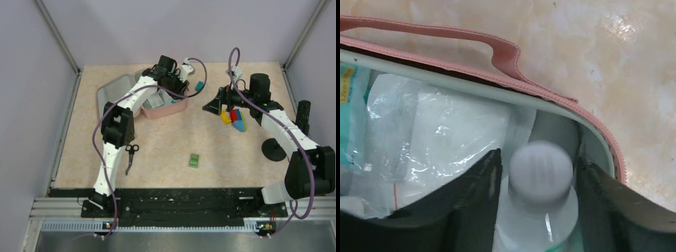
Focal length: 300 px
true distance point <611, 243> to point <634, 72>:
16.2 centimeters.
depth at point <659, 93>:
20.8 centimeters.
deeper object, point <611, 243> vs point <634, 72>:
Point <634, 72>.
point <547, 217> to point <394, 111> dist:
12.4 centimeters.
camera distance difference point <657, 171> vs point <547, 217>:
7.6 centimeters.
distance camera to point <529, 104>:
13.9 centimeters.
